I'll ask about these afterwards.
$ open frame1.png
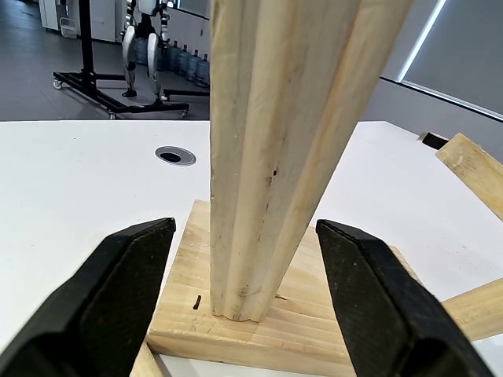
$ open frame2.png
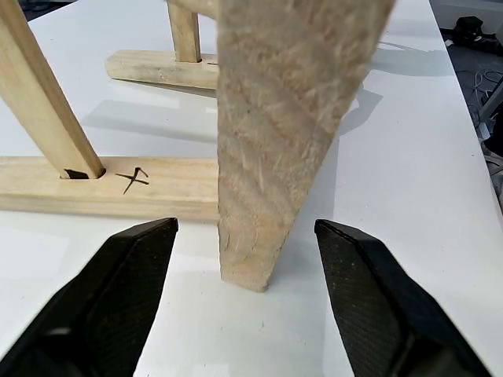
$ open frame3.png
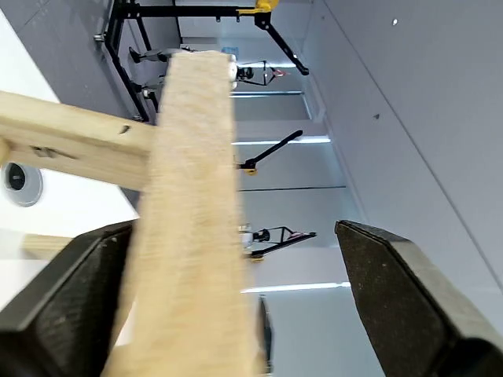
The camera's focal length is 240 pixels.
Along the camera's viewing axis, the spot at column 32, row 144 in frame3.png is 4 inches out.
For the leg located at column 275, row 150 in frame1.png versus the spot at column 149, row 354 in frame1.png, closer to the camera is the leg located at column 275, row 150 in frame1.png.
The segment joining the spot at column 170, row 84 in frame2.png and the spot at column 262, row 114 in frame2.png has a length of 10 inches.
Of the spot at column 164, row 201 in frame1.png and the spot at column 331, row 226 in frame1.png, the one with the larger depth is the spot at column 164, row 201 in frame1.png.
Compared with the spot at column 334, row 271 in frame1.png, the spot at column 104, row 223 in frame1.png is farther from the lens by 6 inches.
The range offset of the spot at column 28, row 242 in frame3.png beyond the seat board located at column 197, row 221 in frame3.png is 8 inches.
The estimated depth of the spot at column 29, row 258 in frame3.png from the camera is 11 inches.
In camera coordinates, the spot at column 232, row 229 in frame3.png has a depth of 3 inches.
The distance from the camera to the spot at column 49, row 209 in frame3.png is 12 inches.
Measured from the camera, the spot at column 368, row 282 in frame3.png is 3 inches away.
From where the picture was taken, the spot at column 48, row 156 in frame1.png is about 11 inches away.
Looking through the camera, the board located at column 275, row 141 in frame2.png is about 3 inches away.
